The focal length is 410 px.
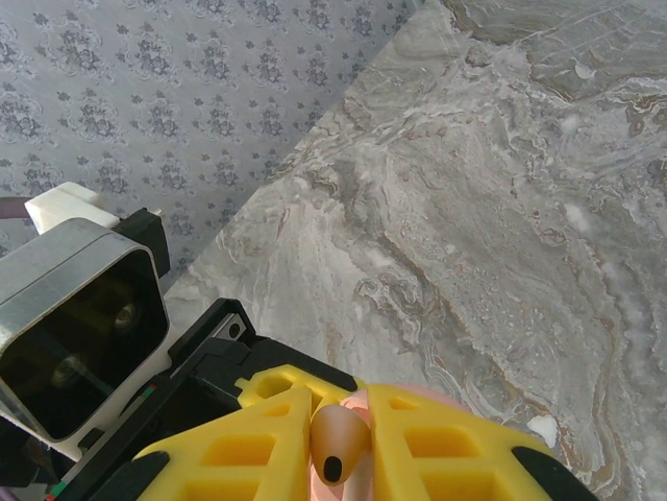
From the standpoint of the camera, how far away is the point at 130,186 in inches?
24.45

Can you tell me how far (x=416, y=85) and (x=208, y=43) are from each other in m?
0.305

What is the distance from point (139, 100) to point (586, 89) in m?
0.560

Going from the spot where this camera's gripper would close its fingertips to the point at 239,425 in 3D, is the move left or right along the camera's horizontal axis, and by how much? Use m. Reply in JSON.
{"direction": "left", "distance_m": 0.018}

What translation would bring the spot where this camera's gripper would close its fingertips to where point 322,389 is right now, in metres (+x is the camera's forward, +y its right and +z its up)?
(0.039, -0.005, -0.010)

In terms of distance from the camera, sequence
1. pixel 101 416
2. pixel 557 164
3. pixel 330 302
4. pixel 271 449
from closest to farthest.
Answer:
pixel 271 449, pixel 101 416, pixel 557 164, pixel 330 302

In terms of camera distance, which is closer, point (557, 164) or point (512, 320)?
point (512, 320)

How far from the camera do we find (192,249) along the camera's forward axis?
0.726 m

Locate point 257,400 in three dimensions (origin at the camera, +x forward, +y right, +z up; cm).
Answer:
(13.0, -2.5, -4.8)

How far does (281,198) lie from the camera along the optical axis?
61.9 cm

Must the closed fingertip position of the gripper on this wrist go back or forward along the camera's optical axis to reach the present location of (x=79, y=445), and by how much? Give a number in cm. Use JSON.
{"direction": "forward", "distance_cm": 2.5}

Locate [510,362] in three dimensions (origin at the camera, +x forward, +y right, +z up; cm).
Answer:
(32.7, 14.1, -9.1)

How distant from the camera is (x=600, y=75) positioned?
409mm

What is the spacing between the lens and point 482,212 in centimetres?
41.0

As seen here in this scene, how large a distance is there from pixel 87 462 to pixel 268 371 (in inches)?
2.30

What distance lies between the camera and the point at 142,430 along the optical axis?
0.124 m

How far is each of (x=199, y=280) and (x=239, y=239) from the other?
9.0 centimetres

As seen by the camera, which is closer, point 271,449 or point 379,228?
point 271,449

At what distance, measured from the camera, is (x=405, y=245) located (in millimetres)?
444

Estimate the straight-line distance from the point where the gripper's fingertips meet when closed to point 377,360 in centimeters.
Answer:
31.2

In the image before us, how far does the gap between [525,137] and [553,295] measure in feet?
0.595

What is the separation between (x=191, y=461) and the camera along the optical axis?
61 millimetres

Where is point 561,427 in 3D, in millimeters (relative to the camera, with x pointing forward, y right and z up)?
(287, 161, -126)

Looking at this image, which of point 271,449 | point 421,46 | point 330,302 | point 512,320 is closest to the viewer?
point 271,449

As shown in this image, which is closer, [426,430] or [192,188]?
[426,430]

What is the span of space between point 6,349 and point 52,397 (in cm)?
2.3

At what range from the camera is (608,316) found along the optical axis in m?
0.304
